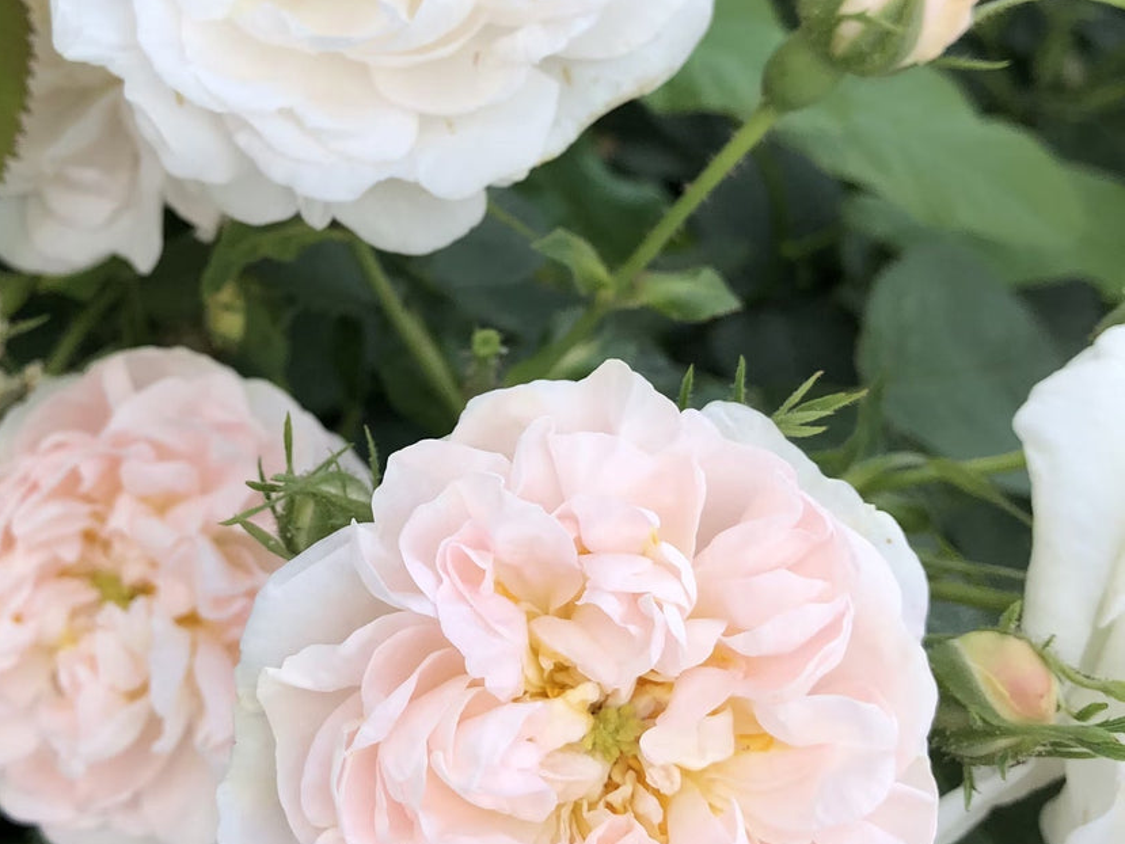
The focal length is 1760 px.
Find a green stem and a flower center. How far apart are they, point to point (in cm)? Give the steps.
Green stem: at (649, 248), depth ≈ 22.4 cm
Flower center: at (628, 763), depth ≈ 18.0 cm
Difference in the image plane ≈ 6.0 cm
Depth difference = 22.4 − 18.0 = 4.4 cm
Straight-line distance = √(difference in the image plane² + depth difference²) = √(6.0² + 4.4²) = 7.4 cm
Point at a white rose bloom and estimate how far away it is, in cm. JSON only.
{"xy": [82, 164], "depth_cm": 22.2}
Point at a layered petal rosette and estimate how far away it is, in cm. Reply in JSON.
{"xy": [590, 737], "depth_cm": 17.8}
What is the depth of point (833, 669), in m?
0.170
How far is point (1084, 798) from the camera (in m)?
0.188
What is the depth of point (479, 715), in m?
0.172
